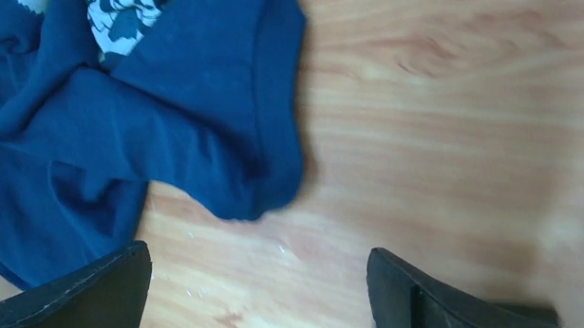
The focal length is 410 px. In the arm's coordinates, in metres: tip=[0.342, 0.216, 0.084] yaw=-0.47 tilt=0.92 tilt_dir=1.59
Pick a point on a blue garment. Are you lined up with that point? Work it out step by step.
Blue garment: at (65, 131)
Going straight down, the gripper lands at: (335, 225)
Gap right in the picture ≈ -0.181 m
Gap up in the picture ≈ 0.055 m
Picture right, in the arm's axes = (cos(yaw), sin(yaw)) = (cos(-0.47), sin(-0.47)) = (0.892, -0.453)
Picture up, in the arm's axes = (-sin(yaw), cos(yaw)) = (0.453, 0.892)
Move = gap right × picture right + gap up × picture up = -0.181 × (0.892, -0.453) + 0.055 × (0.453, 0.892) = (-0.137, 0.131) m
Goal = tip + move = (0.342, 0.216) + (-0.137, 0.131) = (0.205, 0.347) m
Length of the move = √((-0.137)² + 0.131²) = 0.190 m
Lined up (within 0.02 m)? 0.190 ≥ 0.02, so no
